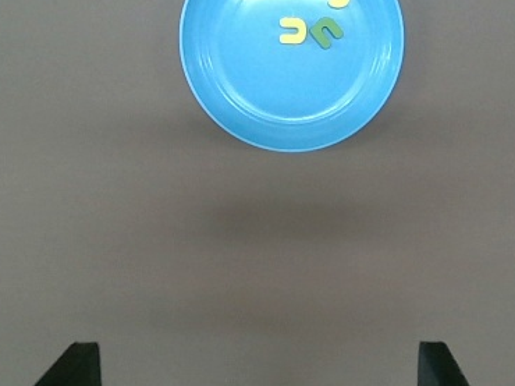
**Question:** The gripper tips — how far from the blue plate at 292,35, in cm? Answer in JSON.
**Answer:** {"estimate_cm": 36.3}

